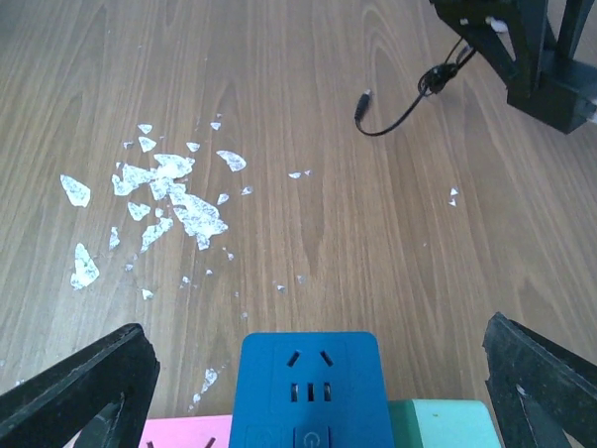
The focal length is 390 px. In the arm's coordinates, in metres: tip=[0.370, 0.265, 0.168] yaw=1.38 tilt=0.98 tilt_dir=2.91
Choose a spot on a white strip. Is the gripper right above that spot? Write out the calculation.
White strip: pixel (77, 192)
Spot straight below the gripper: (311, 378)
Offset right in the image ≈ -0.175 m
Offset up in the image ≈ 0.139 m
Image right, in the arm's axes = (cos(yaw), sin(yaw)) = (cos(1.38), sin(1.38)) = (0.190, 0.982)
Image up, in the arm's axes = (-sin(yaw), cos(yaw)) = (-0.982, 0.190)
Move = offset right × image right + offset up × image up = -0.175 × (0.190, 0.982) + 0.139 × (-0.982, 0.190) = (-0.170, -0.145) m
Goal = tip + move = (0.370, 0.265) + (-0.170, -0.145) = (0.200, 0.120) m
Distance to move = √((-0.170)² + (-0.145)²) = 0.223 m
Lined up (within 0.02 m)? 0.223 ≥ 0.02, so no
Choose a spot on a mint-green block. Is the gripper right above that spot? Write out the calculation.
Mint-green block: pixel (423, 423)
Spot straight below the gripper: (311, 378)
Offset right in the image ≈ 0.046 m
Offset up in the image ≈ -0.017 m
Image right, in the arm's axes = (cos(yaw), sin(yaw)) = (cos(1.38), sin(1.38)) = (0.190, 0.982)
Image up, in the arm's axes = (-sin(yaw), cos(yaw)) = (-0.982, 0.190)
Move = offset right × image right + offset up × image up = 0.046 × (0.190, 0.982) + (-0.017) × (-0.982, 0.190) = (0.025, 0.042) m
Goal = tip + move = (0.370, 0.265) + (0.025, 0.042) = (0.395, 0.307) m
Distance to move = √(0.025² + 0.042²) = 0.049 m
Lined up (within 0.02 m)? 0.049 ≥ 0.02, so no
